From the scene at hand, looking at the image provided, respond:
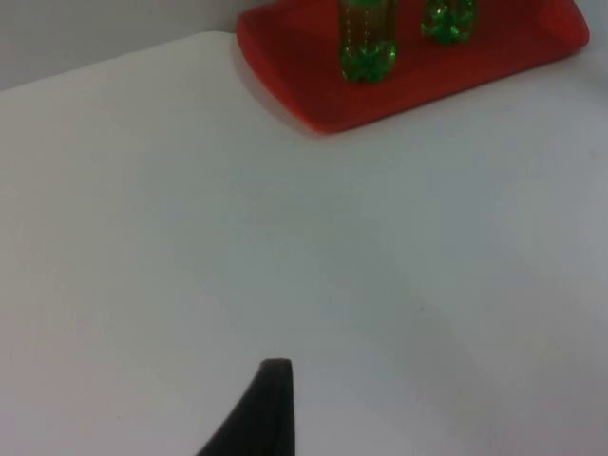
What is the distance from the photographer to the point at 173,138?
24.23 inches

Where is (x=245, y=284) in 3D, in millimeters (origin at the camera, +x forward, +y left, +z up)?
(489, 52, -39)

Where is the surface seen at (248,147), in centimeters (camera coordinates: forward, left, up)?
(59.9, 6.1, 9.3)

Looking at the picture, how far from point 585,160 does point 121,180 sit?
0.45 m

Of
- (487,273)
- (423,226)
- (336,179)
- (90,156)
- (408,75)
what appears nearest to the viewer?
(487,273)

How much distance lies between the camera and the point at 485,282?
476mm

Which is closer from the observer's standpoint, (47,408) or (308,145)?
(47,408)

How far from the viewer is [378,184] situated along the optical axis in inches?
21.81

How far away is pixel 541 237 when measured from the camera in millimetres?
502

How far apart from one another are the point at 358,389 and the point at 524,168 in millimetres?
278

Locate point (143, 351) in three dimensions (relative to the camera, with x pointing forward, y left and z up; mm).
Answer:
(454, 127, -87)

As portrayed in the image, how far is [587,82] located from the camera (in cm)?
63.3

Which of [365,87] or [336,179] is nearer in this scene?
[336,179]

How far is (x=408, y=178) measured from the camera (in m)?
0.56

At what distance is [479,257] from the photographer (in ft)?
1.62

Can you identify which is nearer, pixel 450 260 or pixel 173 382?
pixel 173 382

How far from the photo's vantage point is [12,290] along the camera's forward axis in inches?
19.64

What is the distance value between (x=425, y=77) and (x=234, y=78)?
21.7 centimetres

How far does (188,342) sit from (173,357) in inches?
0.64

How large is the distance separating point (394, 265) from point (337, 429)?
150 mm

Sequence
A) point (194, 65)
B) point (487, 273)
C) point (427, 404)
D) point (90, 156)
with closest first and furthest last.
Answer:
point (427, 404) → point (487, 273) → point (90, 156) → point (194, 65)

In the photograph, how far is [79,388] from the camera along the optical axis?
1.435ft

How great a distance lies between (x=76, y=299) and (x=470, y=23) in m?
0.52
